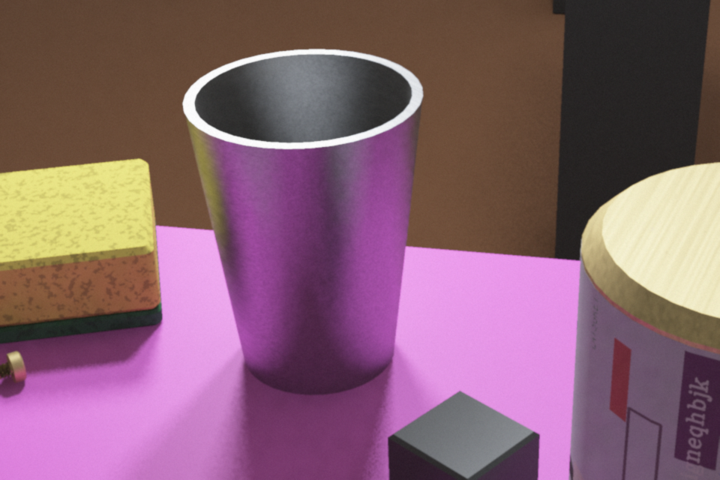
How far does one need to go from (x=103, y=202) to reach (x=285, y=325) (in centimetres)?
10.0

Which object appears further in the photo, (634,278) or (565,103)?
(565,103)

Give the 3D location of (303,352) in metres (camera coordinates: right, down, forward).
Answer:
(-0.017, 0.033, 0.403)

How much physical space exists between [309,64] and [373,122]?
27mm

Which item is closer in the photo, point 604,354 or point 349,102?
point 604,354

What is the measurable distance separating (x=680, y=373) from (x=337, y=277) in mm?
152

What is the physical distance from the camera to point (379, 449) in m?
0.390

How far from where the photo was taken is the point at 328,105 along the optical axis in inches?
16.64

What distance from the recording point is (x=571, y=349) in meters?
0.430

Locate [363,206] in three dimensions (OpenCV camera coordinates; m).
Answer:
(0.001, -0.009, 0.377)

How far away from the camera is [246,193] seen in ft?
1.224

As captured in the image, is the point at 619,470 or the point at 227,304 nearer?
the point at 619,470

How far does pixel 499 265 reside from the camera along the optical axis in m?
0.475

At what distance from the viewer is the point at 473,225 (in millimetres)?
1785

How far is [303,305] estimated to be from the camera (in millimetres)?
392

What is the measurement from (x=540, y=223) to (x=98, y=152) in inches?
26.70

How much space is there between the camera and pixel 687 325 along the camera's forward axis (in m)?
0.248
